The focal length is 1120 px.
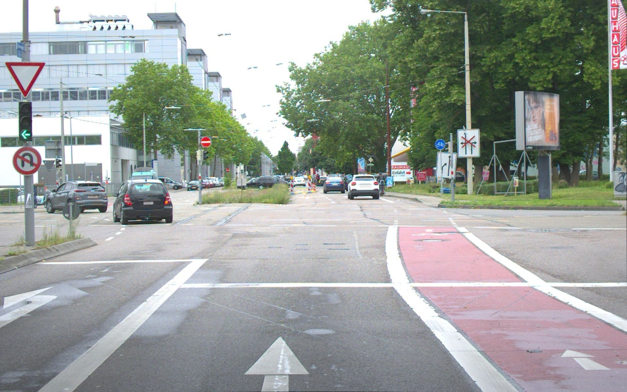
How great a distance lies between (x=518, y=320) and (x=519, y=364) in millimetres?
2709

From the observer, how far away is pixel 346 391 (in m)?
8.21

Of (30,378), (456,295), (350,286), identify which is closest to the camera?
(30,378)

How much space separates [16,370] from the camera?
9116 mm

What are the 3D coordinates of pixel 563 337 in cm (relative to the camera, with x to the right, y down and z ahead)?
(244, 140, 1080)

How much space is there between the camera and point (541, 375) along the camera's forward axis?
8905mm

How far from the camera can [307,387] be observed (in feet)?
27.4

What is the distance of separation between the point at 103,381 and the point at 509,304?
6261mm

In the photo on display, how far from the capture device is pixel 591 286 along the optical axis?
15.7 metres

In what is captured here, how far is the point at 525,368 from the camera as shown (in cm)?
923

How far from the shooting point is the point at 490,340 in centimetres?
1064

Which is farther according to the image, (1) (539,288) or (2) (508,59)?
(2) (508,59)

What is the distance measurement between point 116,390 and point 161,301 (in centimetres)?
575

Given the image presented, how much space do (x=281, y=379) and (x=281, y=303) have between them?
195 inches

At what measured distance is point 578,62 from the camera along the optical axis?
77.8 metres

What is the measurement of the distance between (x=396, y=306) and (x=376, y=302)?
53 cm

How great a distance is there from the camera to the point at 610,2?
256 ft

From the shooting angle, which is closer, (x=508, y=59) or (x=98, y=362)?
(x=98, y=362)

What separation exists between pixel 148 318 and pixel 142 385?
12.6 ft

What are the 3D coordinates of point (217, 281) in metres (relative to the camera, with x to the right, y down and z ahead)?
(-1.39, 1.31, 16.49)

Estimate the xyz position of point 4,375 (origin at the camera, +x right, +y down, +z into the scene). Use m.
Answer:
(-2.46, 1.46, 8.96)

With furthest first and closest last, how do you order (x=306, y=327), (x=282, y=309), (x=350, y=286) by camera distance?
(x=350, y=286) > (x=282, y=309) > (x=306, y=327)
